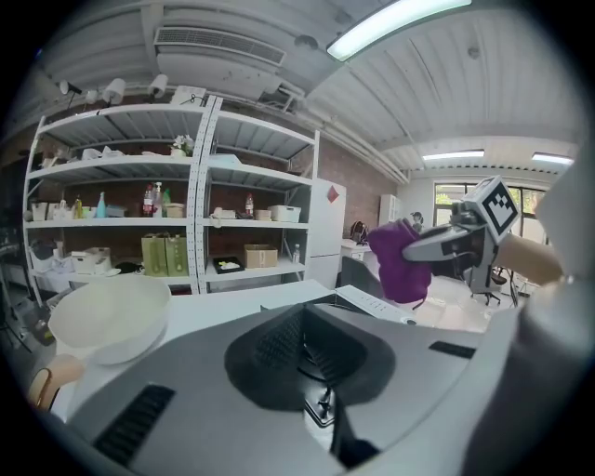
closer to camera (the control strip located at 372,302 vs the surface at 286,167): the control strip located at 372,302
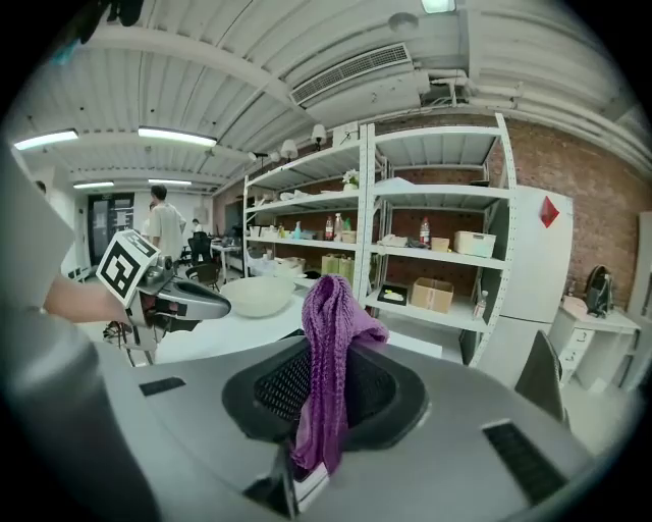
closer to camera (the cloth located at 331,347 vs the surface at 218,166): the cloth located at 331,347
